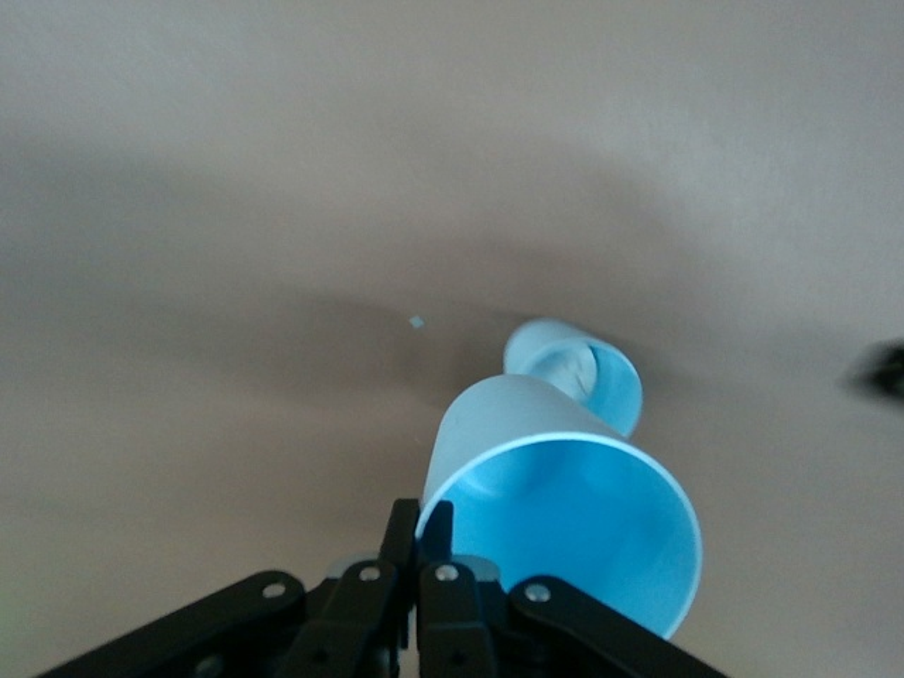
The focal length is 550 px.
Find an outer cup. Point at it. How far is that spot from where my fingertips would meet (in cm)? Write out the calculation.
Where the fingertips would meet: at (422, 552), depth ≈ 16.4 cm
Outer cup: at (588, 373), depth ≈ 36.8 cm
Ahead = object depth − fingertip depth = 36.8 − 16.4 = 20.4 cm
Right of the fingertips ≈ 9.9 cm
Down from the fingertips ≈ -4.3 cm
Distance = √(ahead² + right² + down²) = √(20.4² + 9.9² + (-4.3)²) = 23.1 cm
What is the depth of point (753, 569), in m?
0.45
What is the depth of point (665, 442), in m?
0.41
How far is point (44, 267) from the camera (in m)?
0.34
